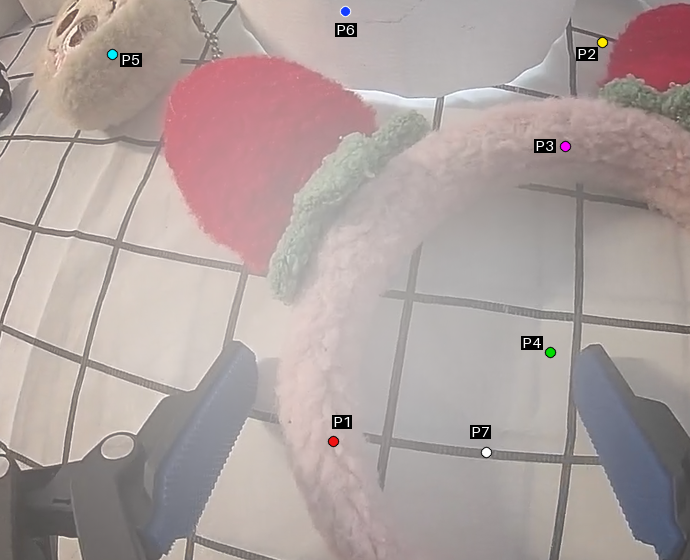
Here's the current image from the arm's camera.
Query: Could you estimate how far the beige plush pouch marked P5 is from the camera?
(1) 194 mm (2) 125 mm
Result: (2)
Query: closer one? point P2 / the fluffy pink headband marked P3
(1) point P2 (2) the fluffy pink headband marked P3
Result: (2)
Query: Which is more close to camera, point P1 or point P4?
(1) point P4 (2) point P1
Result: (2)
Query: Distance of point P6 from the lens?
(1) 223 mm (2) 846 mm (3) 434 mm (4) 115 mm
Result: (4)
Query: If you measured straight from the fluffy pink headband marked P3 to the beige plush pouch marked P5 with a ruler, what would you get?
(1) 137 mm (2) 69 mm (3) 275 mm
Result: (1)
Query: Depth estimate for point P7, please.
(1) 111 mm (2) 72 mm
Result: (1)
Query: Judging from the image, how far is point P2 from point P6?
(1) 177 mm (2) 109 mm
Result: (2)
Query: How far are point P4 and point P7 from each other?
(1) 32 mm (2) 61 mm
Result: (1)
